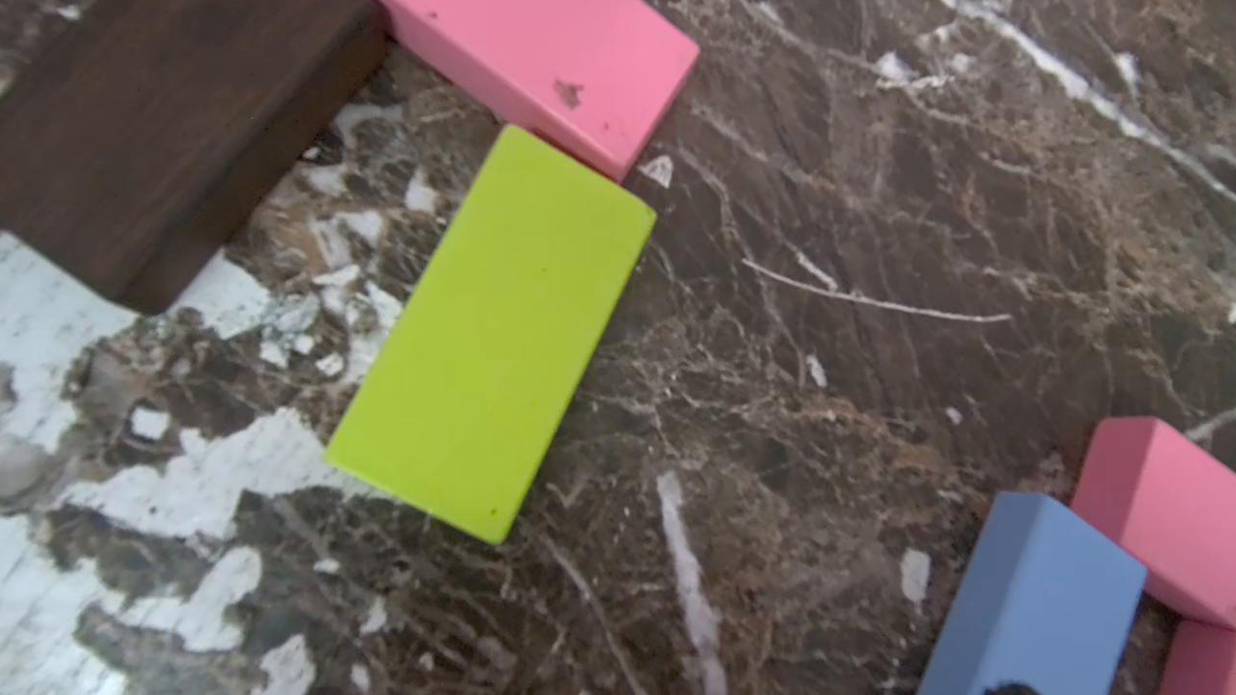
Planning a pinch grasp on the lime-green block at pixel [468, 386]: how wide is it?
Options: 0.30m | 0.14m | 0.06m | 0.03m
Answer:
0.03m
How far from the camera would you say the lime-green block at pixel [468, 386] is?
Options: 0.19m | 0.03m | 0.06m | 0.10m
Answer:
0.10m
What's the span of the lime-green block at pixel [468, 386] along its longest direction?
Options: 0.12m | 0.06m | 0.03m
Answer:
0.06m
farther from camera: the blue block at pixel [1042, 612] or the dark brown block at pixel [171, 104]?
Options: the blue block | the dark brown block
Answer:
the blue block
